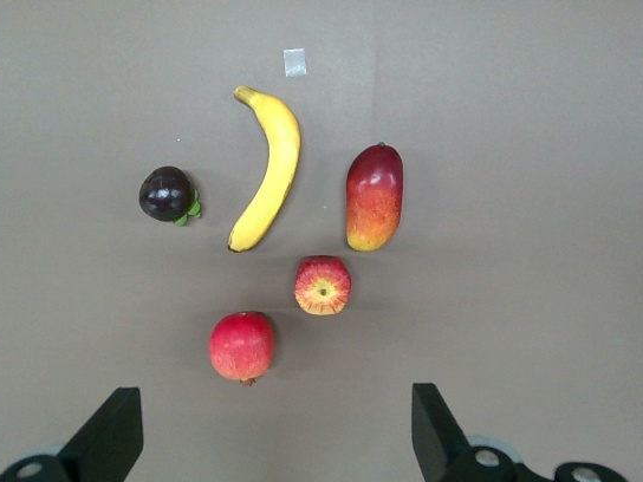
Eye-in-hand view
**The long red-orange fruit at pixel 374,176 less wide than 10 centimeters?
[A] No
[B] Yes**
[B] Yes

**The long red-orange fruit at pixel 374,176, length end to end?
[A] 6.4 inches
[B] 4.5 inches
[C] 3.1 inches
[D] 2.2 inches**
[B] 4.5 inches

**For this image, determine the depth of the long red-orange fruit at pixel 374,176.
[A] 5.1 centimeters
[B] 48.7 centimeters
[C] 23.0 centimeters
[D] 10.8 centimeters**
[B] 48.7 centimeters

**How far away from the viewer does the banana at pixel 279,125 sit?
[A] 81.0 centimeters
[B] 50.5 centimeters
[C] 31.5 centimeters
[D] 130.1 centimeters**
[B] 50.5 centimeters

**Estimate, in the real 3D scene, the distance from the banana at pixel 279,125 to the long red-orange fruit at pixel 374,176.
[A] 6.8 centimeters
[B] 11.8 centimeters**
[B] 11.8 centimeters

